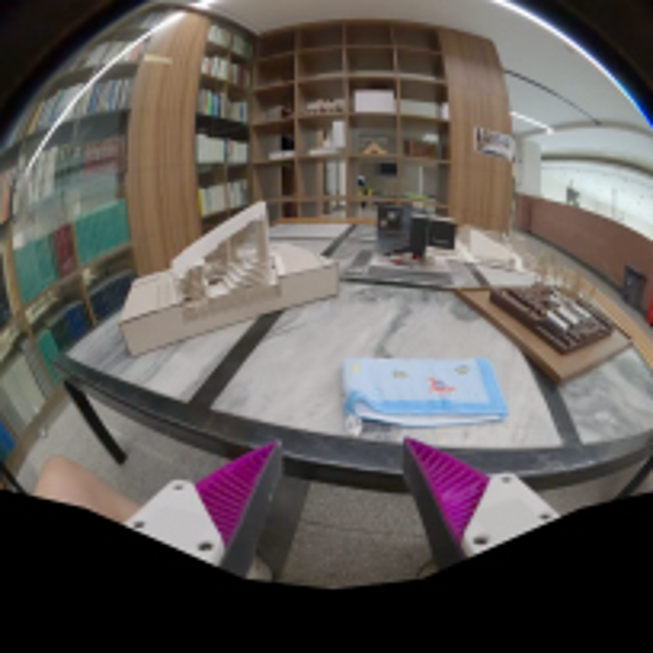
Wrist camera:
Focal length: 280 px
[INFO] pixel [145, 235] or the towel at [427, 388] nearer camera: the towel at [427, 388]
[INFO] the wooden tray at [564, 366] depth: 41.8 centimeters
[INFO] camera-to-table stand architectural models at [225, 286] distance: 60.6 centimeters
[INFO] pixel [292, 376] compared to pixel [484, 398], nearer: pixel [484, 398]
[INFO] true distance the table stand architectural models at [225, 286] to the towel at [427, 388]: 47.3 centimeters
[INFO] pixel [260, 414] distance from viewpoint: 37.6 centimeters
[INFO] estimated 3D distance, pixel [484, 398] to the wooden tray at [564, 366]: 27.1 centimeters
